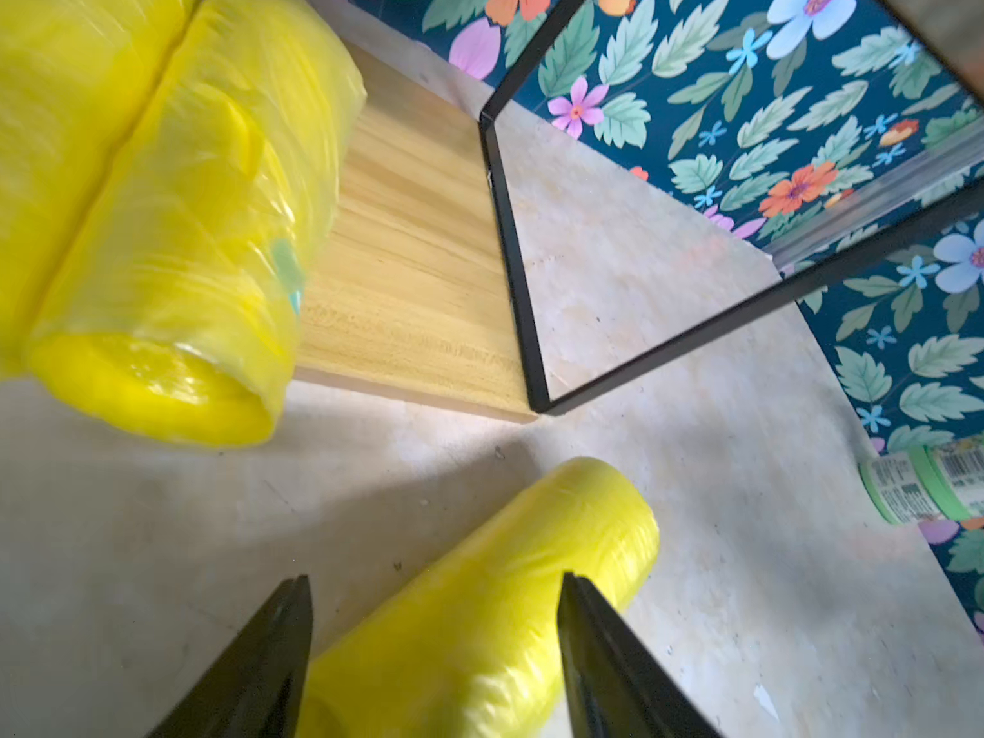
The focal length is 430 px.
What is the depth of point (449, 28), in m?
0.351
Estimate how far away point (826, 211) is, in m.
0.639
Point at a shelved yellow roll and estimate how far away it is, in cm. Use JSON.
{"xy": [164, 339], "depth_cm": 7.8}
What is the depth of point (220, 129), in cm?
10.6
